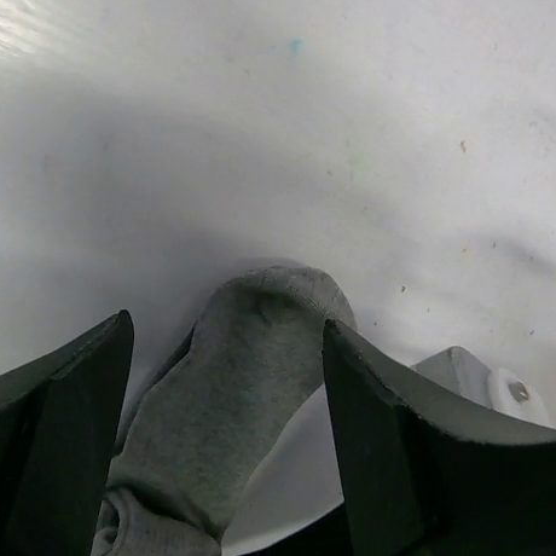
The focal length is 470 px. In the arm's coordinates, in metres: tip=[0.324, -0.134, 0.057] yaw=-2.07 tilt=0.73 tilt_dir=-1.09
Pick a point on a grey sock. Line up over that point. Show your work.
Grey sock: pixel (208, 422)
Going straight down, the gripper lands at: (179, 284)
Gap right in the picture ≈ 0.010 m
Gap up in the picture ≈ -0.064 m
Picture right, in the arm's axes = (cos(yaw), sin(yaw)) = (cos(-2.07), sin(-2.07)) = (-0.479, -0.878)
Picture up, in the arm's axes = (-sin(yaw), cos(yaw)) = (0.878, -0.479)
Move = gap right × picture right + gap up × picture up = 0.010 × (-0.479, -0.878) + (-0.064) × (0.878, -0.479) = (-0.061, 0.022) m
Target = tip + move = (0.324, -0.134) + (-0.061, 0.022) = (0.263, -0.112) m
Distance to move = √((-0.061)² + 0.022²) = 0.065 m
Lined up before moving (within 0.02 m)? 0.065 ≥ 0.02, so no
